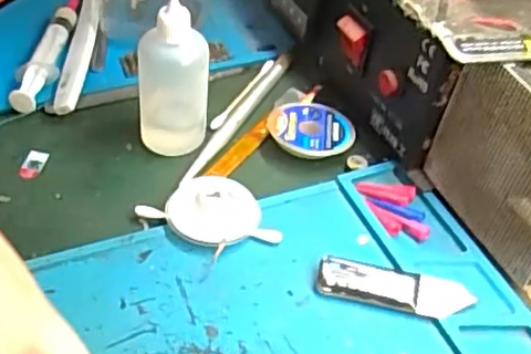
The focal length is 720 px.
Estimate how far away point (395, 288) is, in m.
0.316
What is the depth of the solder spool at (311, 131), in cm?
38.6
